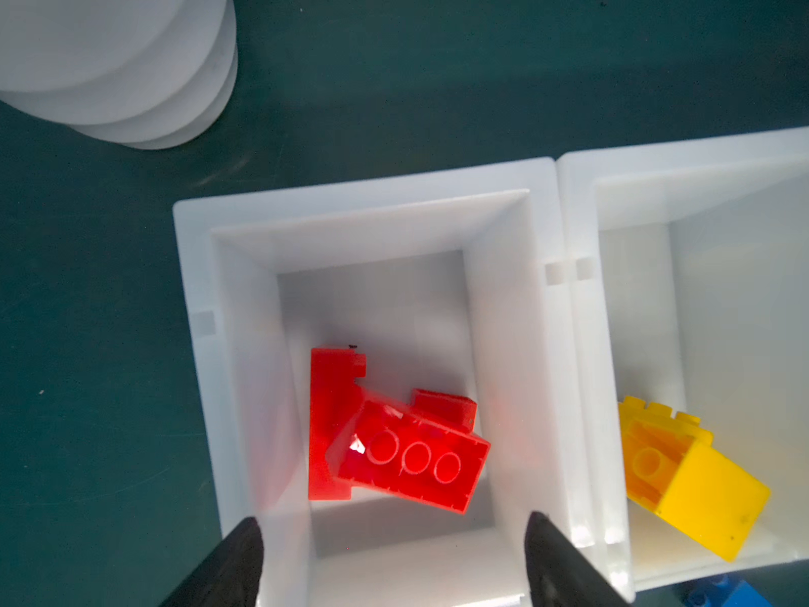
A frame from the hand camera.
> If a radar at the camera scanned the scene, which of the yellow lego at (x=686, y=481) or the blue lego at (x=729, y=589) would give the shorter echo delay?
the yellow lego
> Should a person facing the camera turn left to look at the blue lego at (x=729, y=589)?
yes
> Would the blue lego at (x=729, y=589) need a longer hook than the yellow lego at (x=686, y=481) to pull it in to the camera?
yes
